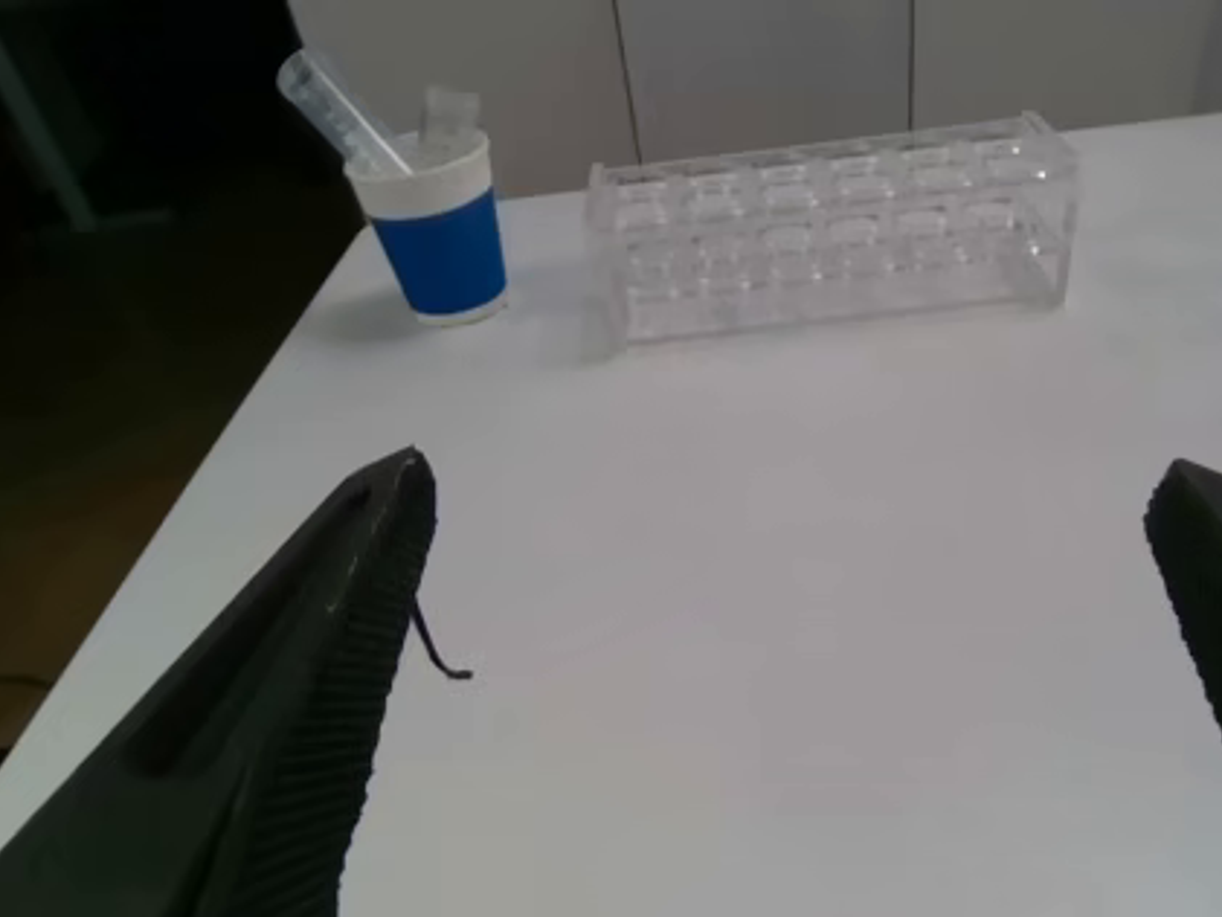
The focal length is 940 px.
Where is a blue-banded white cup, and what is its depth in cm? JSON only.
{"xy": [425, 207], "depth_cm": 49.2}
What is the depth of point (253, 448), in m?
0.466
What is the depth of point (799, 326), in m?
0.489
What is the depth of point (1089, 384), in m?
0.421
